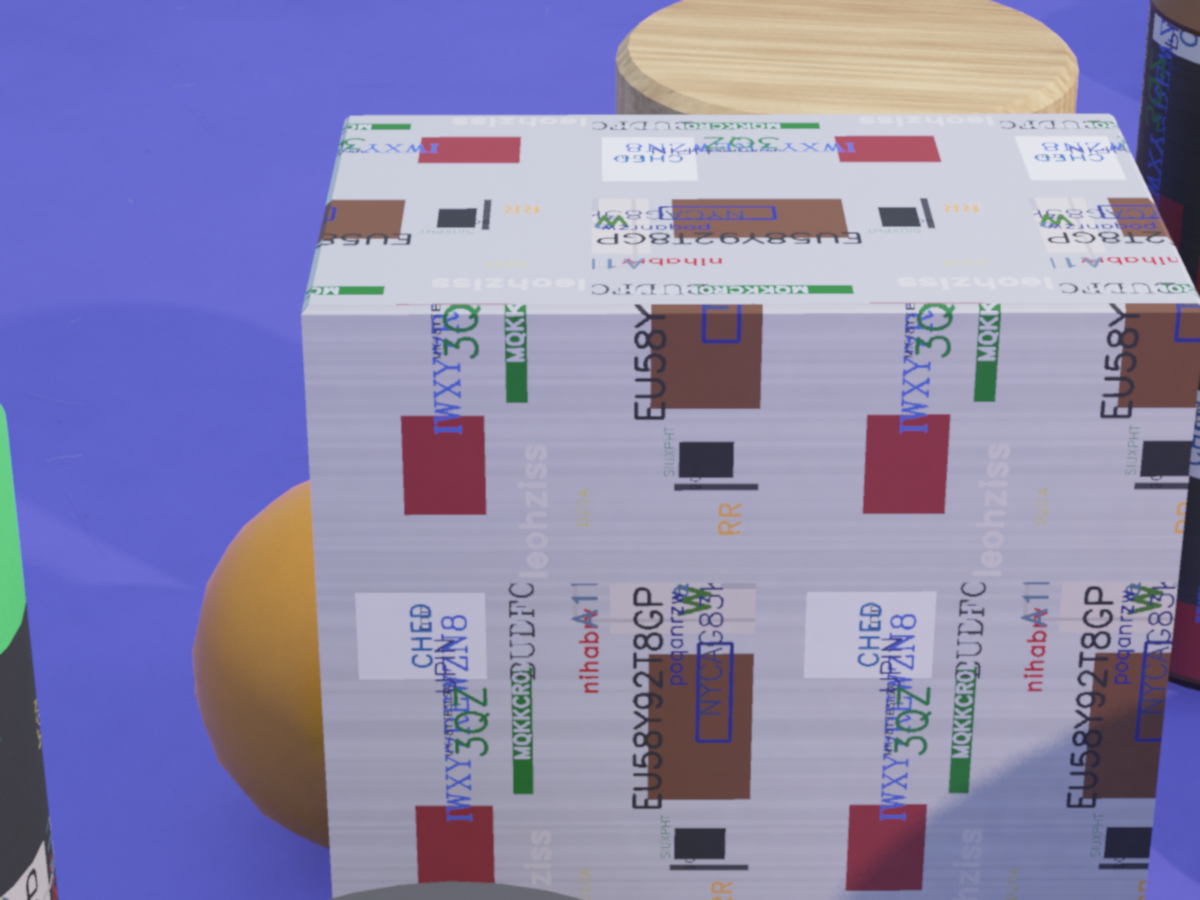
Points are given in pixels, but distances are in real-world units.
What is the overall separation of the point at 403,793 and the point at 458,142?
83 millimetres

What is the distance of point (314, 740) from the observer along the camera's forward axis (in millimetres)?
459

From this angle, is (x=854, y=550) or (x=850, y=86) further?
(x=850, y=86)

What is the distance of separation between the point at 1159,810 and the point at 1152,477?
196mm

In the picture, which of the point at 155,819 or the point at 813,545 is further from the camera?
the point at 155,819

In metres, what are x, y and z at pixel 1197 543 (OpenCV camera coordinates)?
(0.110, 0.017, 0.525)

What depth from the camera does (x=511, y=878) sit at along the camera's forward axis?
0.349m

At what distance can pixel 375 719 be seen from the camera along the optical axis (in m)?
0.339

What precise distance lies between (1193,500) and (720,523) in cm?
21.7

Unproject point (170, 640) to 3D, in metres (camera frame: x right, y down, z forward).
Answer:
(-0.085, 0.038, 0.560)

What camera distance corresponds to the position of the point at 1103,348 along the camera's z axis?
0.317 meters

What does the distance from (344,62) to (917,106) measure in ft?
1.484

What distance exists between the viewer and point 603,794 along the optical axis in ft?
1.127

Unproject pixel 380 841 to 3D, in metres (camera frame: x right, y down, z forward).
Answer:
(-0.027, 0.048, 0.347)

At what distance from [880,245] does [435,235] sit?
2.05 inches

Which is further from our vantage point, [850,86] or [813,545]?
[850,86]

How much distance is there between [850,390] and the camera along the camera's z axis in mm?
319

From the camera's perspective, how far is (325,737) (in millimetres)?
340

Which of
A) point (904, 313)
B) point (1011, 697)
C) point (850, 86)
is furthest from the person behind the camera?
point (850, 86)

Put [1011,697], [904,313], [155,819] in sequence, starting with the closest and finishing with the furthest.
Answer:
[904,313] < [1011,697] < [155,819]

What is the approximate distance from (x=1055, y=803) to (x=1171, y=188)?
188 millimetres

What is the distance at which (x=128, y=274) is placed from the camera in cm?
72.3

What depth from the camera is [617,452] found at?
1.058ft
